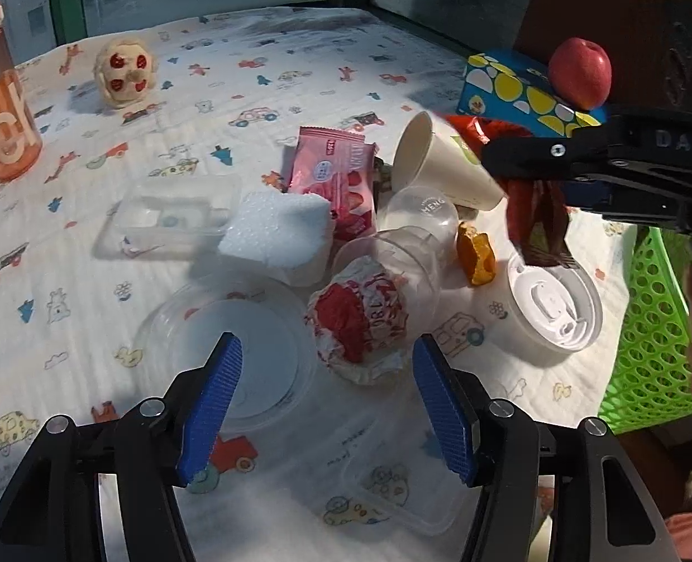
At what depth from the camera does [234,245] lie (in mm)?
198

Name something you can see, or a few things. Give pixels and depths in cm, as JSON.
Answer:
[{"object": "crumpled red-and-white wrapper", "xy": [361, 324], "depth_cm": 15.8}, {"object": "printed cloth", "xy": [45, 238], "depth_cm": 20.0}, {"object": "white lidded tub", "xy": [552, 308], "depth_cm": 22.9}]

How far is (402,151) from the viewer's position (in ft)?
0.900

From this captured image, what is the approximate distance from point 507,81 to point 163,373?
1.384 feet

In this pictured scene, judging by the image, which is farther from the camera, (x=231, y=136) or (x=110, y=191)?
(x=231, y=136)

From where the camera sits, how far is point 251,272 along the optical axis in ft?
0.658

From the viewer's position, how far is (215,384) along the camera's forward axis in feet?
0.286

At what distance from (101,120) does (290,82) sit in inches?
9.37

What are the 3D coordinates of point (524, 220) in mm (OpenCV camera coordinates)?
(78, -25, 134)

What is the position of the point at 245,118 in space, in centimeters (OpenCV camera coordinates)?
(-10.4, -16.9, 31.8)

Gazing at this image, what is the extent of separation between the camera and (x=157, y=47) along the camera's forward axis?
1.319 feet

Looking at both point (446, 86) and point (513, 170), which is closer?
point (513, 170)

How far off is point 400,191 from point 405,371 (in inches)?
5.00

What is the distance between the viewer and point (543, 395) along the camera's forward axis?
7.70 inches

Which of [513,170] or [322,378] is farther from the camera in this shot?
[322,378]

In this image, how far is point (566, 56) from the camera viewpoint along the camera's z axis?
25.5cm

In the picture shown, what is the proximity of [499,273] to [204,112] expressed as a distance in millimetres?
329

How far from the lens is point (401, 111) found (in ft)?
1.211
